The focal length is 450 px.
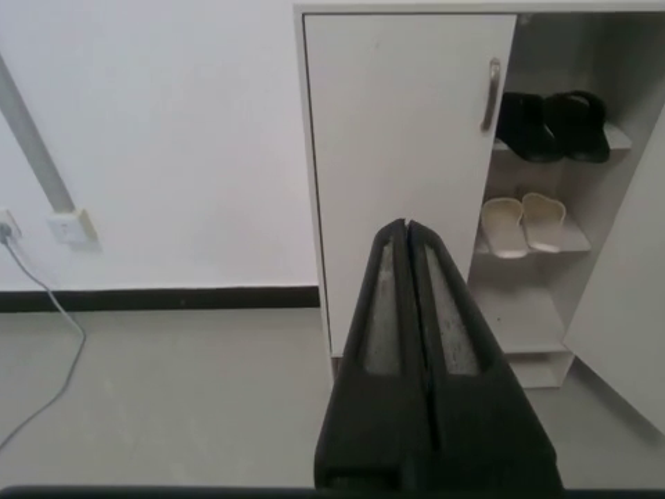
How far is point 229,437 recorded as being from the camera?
107.0 cm

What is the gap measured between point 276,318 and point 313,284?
14.7 centimetres

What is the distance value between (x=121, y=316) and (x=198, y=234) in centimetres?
38.8

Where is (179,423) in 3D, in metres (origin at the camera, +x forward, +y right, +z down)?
(1.102, -0.361, 0.412)

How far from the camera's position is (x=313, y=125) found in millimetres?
659

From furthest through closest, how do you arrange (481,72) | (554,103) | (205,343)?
(205,343) > (554,103) > (481,72)

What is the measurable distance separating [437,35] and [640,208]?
1.568ft

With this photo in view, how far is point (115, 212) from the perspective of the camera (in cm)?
116.9

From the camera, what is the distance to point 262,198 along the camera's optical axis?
1129 mm

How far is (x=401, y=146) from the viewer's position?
68.6 cm

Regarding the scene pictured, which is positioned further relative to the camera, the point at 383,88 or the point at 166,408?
the point at 166,408

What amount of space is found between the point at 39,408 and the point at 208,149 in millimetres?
760

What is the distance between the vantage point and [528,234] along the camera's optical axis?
3.047 feet

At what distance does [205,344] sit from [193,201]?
39.8cm

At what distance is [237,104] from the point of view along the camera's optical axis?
0.982 m

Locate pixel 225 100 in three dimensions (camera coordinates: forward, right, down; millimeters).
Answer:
(980, -224, -313)

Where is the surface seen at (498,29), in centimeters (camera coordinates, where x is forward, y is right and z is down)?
(58.0, 21.6, -28.7)

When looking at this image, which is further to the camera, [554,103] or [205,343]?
[205,343]

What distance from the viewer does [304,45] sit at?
0.579 metres

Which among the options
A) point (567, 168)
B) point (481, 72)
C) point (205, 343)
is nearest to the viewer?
point (481, 72)

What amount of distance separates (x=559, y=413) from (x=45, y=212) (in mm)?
1352

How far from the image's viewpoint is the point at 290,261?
4.119ft

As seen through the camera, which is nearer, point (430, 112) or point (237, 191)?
point (430, 112)
